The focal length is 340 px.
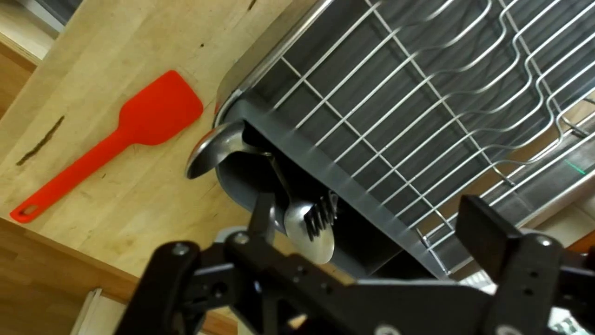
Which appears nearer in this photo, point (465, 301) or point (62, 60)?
point (465, 301)

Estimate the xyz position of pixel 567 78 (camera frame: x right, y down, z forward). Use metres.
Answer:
(0.284, -0.096, 0.363)

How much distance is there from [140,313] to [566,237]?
27.50 inches

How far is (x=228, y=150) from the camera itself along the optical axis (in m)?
0.207

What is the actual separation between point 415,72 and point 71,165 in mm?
373

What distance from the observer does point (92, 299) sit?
161.5 centimetres

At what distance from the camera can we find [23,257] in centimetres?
151.0

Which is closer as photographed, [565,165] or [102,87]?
[102,87]

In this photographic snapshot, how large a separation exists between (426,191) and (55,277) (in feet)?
5.947

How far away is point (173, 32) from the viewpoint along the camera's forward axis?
322mm

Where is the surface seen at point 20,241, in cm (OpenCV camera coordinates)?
(-119.9, 31.3, 146.5)

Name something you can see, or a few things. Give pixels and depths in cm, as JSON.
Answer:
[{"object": "fork", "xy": [320, 216], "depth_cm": 26.3}, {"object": "large spoon", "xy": [216, 147], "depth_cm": 18.2}]

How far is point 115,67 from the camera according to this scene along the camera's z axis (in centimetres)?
32.9

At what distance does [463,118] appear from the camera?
0.376 metres

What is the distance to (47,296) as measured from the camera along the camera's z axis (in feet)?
5.408

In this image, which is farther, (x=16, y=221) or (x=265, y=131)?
(x=16, y=221)

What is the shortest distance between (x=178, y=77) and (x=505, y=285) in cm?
33.0

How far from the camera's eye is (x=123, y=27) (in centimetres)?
31.3
